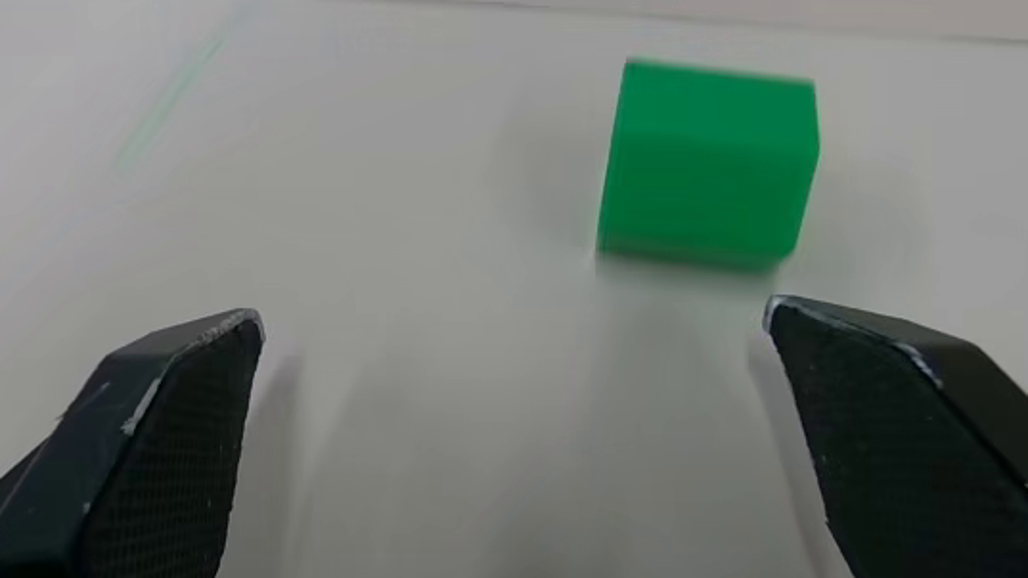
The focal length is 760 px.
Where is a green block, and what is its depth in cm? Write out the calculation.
Location: (713, 157)
Edges: (610, 154), (813, 179)
Apparent size = √((813 - 610)² + (179 - 154)²) = 205 px
Real size ≈ 3.0 cm
Depth = focal length · real size / apparent size = 760 · 3.0 / 205 = 11.1 cm
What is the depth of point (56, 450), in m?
0.063
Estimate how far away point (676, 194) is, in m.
0.118
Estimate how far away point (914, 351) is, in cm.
7.1
